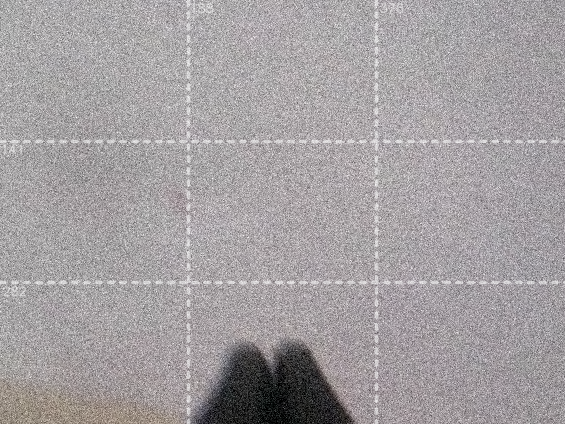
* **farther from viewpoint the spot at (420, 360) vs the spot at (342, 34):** spot at (420, 360)
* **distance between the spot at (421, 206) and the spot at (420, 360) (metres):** 0.136
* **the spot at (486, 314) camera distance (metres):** 0.568
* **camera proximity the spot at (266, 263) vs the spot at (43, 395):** spot at (266, 263)
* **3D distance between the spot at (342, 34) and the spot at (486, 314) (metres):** 0.243
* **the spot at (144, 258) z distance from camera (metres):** 0.631
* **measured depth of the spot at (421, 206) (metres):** 0.548
